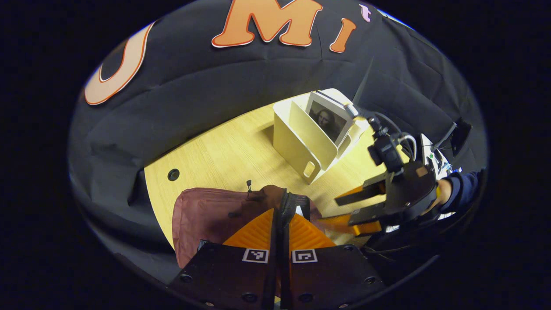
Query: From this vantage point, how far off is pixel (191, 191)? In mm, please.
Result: 296
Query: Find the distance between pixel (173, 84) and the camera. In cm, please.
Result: 26.9
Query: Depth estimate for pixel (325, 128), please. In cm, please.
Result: 42.2
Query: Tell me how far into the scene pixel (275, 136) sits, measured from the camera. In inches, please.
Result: 18.9
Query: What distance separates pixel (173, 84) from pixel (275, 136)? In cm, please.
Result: 39.2
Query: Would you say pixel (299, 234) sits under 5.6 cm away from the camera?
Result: No
